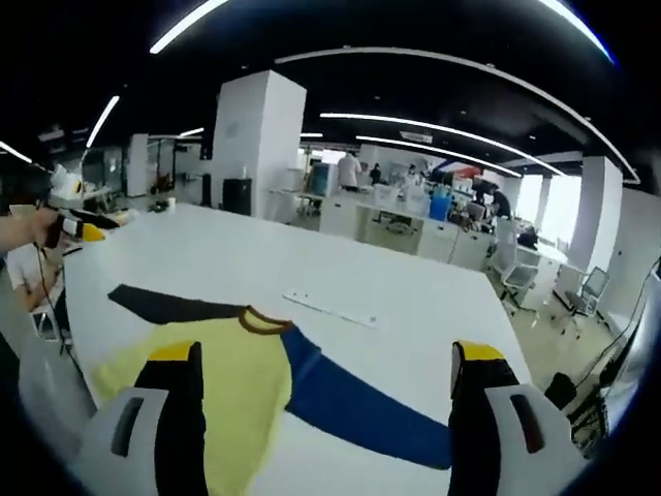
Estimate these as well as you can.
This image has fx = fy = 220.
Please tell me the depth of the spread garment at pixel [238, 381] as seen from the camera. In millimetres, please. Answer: Approximately 315mm.
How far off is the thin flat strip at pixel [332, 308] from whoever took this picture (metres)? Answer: The depth is 0.573m.
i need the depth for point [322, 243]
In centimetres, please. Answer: Point [322, 243] sits about 103.6cm away.
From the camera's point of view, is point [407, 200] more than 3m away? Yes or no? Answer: no
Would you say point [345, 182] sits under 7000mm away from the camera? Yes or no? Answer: yes
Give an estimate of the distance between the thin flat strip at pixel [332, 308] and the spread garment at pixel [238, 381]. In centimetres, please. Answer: Around 31.9cm, point to point.
